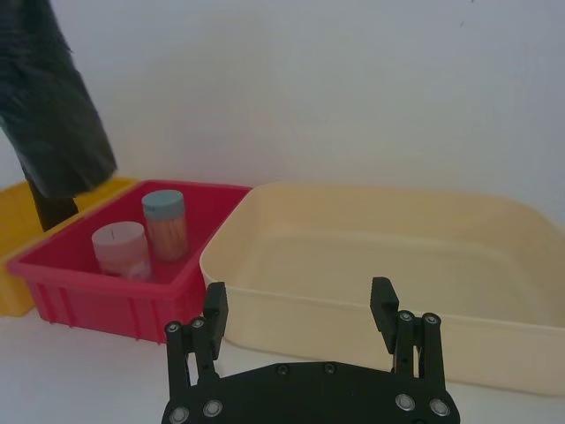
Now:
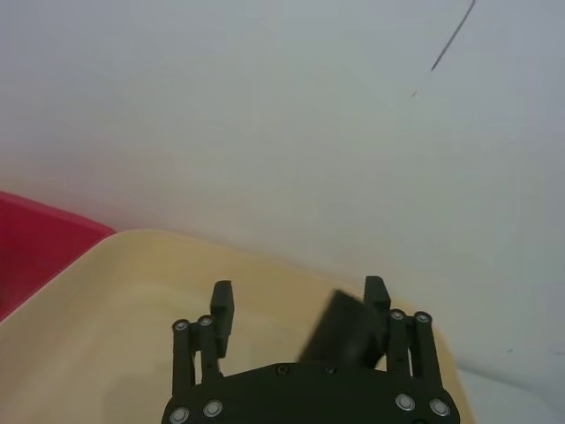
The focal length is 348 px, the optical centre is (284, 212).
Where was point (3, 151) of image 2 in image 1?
[136, 167]
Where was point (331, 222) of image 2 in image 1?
[401, 155]
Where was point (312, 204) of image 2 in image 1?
[384, 144]
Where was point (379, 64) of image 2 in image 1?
[415, 18]
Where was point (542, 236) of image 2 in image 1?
out of view
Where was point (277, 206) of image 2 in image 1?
[356, 153]
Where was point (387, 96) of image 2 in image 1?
[427, 41]
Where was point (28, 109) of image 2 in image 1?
[154, 128]
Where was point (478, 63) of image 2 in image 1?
out of view
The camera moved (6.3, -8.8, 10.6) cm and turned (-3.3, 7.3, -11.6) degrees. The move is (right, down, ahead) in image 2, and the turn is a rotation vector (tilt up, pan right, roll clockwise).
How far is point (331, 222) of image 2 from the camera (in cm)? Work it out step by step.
In image 1: (401, 155)
Lens distortion: small
With the camera's turn undone = (401, 155) rotated by (3.3, -7.3, 11.6) degrees = (365, 156)
Parallax in y = 156 − 222 = -66 px
Pixels from centre = 156 − 212 = -56 px
Depth = (focal length × move down − pixels from centre × move ahead) ÷ parallax = (348 × (-8.8) − (-56) × 10.6) ÷ (-66) = (-3062.4 − (-593.6)) ÷ (-66) = -2468.8 ÷ (-66) = 37.4 cm
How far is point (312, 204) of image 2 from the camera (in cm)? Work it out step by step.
In image 1: (384, 144)
Lens distortion: small
With the camera's turn undone = (384, 144) rotated by (3.3, -7.3, 11.6) degrees = (352, 142)
Parallax in y = 142 − 204 = -62 px
Pixels from centre = 142 − 212 = -70 px
Depth = (focal length × move down − pixels from centre × move ahead) ÷ parallax = (348 × (-8.8) − (-70) × 10.6) ÷ (-62) = (-3062.4 − (-742)) ÷ (-62) = -2320.4 ÷ (-62) = 37.4 cm
